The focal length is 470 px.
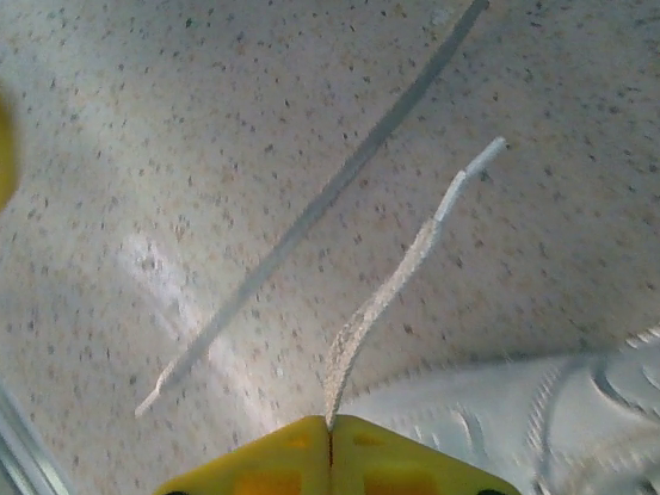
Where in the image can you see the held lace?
(401,274)

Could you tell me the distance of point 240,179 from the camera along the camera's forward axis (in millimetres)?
221

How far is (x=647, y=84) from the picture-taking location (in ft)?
0.638

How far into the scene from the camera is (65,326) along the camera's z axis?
0.235 m

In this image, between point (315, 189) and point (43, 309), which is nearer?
point (315, 189)

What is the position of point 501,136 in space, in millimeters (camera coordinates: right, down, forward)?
(74, -48, 203)

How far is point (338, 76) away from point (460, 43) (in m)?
0.055

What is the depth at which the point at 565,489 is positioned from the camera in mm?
125

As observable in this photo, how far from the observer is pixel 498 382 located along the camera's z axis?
0.533 ft

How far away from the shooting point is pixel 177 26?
22.7 cm

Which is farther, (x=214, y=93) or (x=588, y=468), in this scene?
(x=214, y=93)

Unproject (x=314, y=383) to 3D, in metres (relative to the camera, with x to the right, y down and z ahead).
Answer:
(-0.007, 0.063, 0.215)

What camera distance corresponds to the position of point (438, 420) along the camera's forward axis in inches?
6.09

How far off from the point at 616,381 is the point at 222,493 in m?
0.126

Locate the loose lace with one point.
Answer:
[324,197]

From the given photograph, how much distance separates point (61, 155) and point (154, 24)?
80 mm

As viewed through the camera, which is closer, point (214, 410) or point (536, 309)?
point (536, 309)

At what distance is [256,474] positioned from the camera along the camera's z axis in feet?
0.229

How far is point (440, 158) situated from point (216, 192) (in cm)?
10.5
